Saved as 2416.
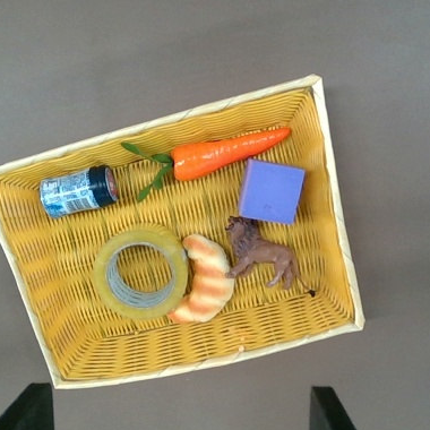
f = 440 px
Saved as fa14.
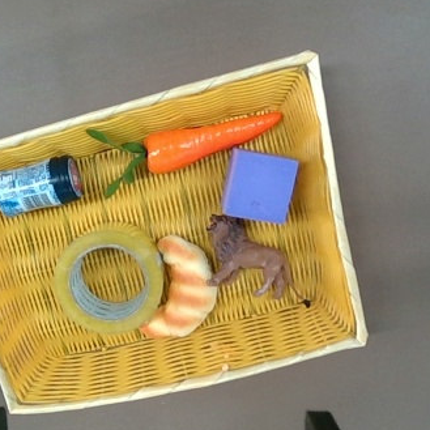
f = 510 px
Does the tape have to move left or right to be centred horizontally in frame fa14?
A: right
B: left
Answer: A
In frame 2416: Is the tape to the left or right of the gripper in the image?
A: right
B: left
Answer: B
